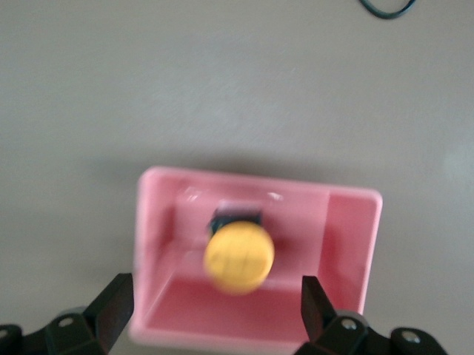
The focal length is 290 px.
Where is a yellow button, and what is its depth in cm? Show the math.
Position in the image: (238, 257)
Endpoints: (210, 239), (267, 275)
Size in the image = √((267 − 210)² + (275 − 239)²) = 67 px
Physical size ≈ 3.9 cm
Distance = focal length × physical size ÷ size in the image = 290 × 3.9 ÷ 67 = 16.9 cm
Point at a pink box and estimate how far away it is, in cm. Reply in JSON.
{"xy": [347, 245], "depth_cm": 21.3}
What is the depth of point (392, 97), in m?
0.235
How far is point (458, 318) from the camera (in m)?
0.260
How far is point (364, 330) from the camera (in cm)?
10.1
